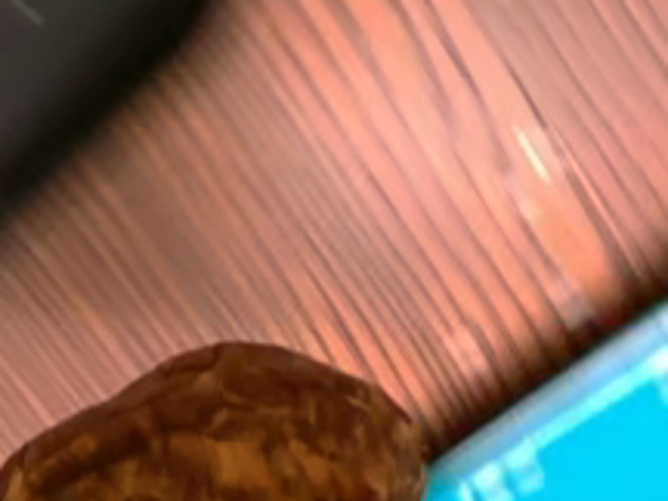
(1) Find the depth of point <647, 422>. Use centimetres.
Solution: It's about 23.3 cm away.
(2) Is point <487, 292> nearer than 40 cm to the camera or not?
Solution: Yep
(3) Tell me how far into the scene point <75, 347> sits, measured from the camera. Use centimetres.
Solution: Depth: 20.9 cm.
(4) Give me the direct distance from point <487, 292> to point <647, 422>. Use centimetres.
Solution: Around 4.8 cm, point to point.
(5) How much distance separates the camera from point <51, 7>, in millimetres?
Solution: Roughly 184 mm from the viewpoint.
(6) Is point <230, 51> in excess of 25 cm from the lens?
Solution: Nope
